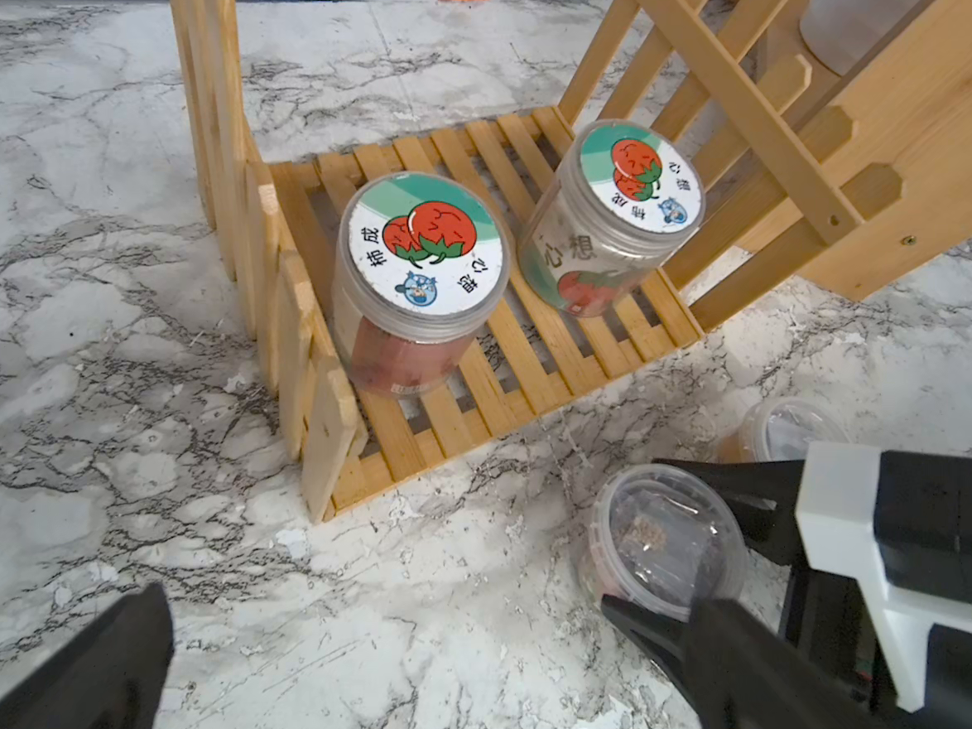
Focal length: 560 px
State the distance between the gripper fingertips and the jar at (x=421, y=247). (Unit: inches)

7.2 in

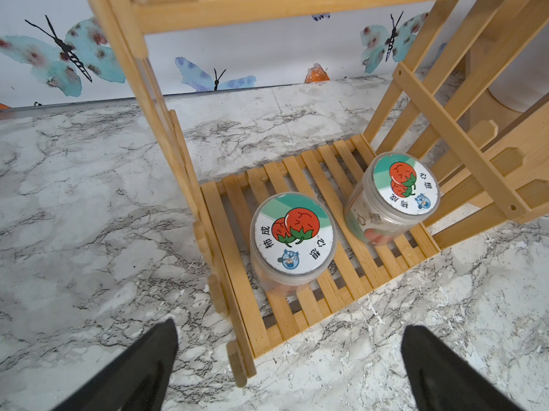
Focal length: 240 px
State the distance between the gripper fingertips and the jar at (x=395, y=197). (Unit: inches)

8.2 in

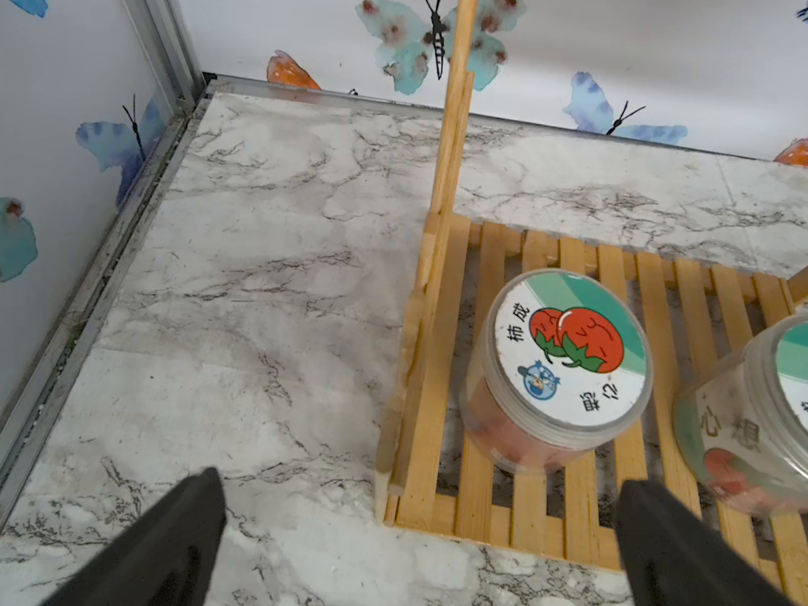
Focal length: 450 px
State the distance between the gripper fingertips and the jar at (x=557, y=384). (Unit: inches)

5.0 in

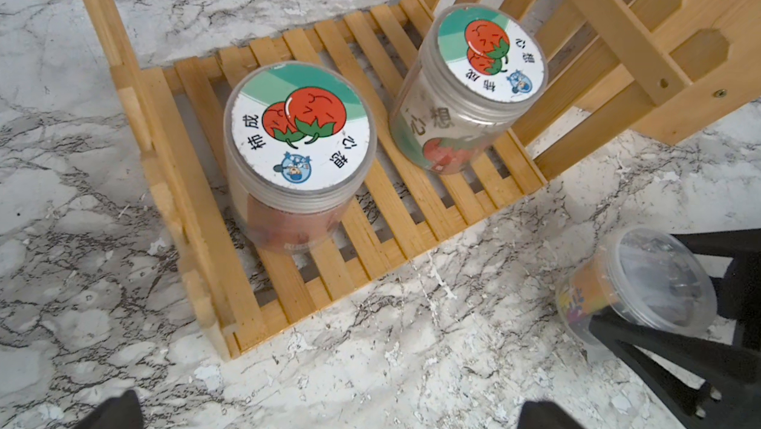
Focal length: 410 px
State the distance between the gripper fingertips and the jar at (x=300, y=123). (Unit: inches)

5.9 in

